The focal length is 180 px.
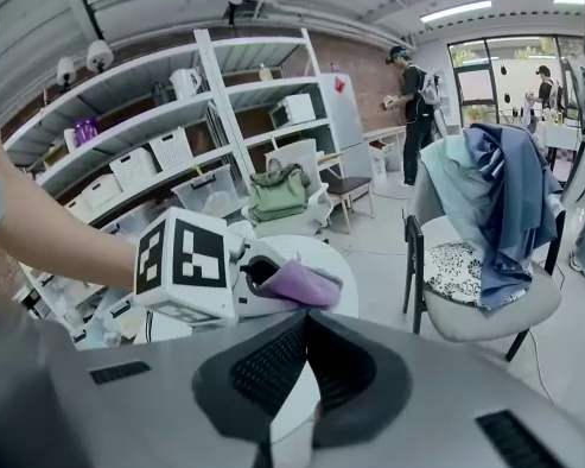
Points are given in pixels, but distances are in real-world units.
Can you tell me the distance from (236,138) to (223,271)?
135.6 centimetres

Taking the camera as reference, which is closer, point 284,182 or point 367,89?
point 284,182

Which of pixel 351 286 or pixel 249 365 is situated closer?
pixel 249 365

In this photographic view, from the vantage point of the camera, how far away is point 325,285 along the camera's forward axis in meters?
0.246

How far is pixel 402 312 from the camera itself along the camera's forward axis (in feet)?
2.610

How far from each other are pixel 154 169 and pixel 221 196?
61.6cm

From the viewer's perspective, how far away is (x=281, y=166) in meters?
1.315

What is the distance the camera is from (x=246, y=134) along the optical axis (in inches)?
68.47

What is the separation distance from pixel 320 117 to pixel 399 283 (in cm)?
167.5

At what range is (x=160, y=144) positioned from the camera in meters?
0.972

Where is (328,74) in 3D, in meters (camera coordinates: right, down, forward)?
(0.333, -1.641, 1.429)

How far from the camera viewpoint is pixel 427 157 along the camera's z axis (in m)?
0.485

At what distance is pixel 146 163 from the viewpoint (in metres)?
1.023

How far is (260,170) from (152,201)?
106.2cm

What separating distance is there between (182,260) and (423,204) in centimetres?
63.0

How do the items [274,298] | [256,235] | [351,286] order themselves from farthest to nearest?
[256,235] → [351,286] → [274,298]

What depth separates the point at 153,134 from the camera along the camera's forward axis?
50.83 inches

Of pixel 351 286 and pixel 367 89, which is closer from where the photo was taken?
pixel 351 286

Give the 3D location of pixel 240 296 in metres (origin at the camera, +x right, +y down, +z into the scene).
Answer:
(-0.057, 0.067, 0.189)

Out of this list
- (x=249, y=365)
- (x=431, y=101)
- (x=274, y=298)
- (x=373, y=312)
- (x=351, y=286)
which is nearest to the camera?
(x=249, y=365)

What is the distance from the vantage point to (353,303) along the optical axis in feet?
0.792

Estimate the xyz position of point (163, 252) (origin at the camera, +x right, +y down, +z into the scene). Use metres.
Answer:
(-0.091, 0.014, 0.114)

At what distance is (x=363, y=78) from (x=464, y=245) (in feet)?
11.282
